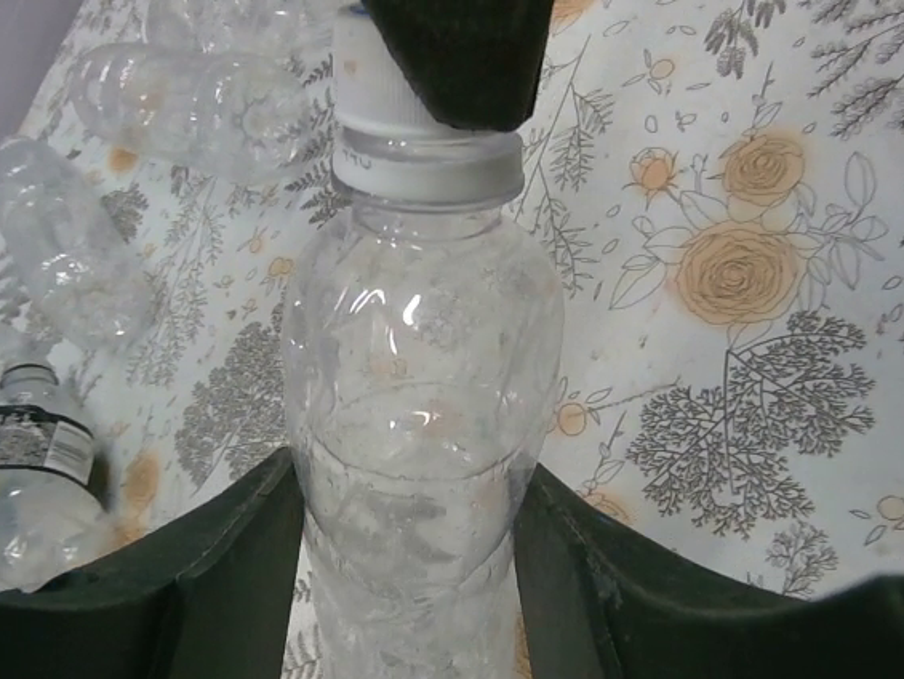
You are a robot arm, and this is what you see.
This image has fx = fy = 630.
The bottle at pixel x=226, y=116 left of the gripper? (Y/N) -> Y
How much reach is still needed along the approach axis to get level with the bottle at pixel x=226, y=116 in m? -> around 0.238 meters
